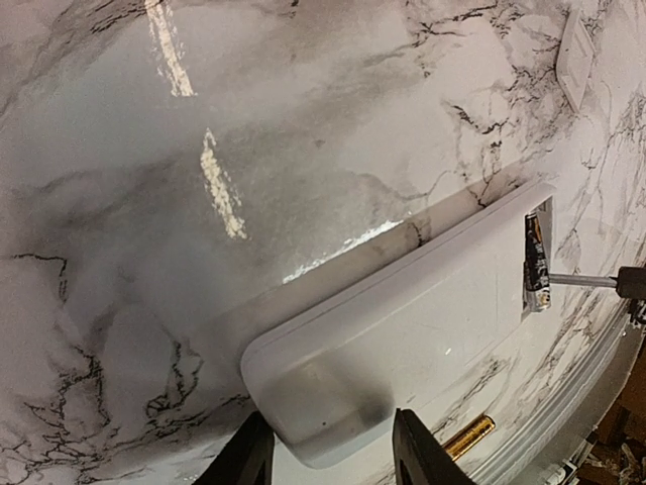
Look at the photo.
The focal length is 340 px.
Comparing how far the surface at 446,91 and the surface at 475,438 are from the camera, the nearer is the surface at 446,91.
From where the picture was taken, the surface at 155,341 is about 77 mm away.
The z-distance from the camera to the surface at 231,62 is 66 mm.
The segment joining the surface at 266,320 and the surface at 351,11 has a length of 85 mm.
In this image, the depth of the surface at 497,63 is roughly 100 mm.
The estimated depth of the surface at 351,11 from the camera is 74 mm.
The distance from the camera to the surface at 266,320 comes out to 89 mm.
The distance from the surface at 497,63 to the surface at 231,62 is 93 mm.
